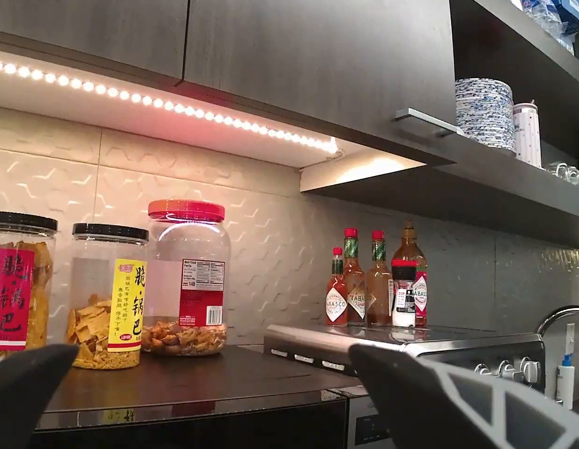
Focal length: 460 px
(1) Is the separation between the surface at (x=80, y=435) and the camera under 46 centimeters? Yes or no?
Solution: Yes
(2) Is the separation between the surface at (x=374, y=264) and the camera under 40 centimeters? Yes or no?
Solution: No
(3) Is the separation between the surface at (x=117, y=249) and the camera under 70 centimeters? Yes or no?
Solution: Yes
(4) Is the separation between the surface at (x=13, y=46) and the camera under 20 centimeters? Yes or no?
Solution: No
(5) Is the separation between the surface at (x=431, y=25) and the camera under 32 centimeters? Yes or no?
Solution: No
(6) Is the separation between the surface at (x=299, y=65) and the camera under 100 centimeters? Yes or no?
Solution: Yes
